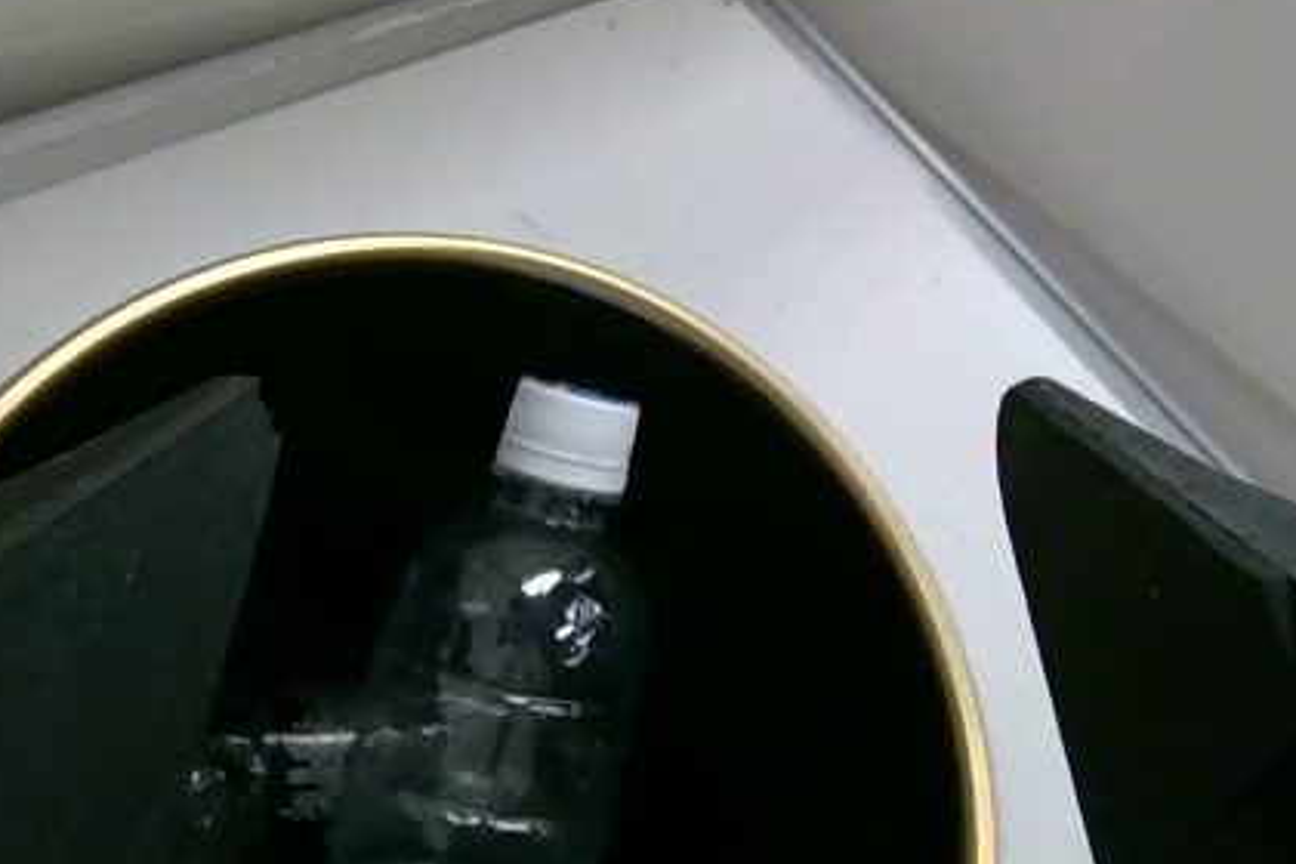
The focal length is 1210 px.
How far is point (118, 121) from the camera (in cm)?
57.1
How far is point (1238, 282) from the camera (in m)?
0.764
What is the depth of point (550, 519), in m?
0.286
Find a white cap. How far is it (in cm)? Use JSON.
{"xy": [572, 427], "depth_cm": 29.1}
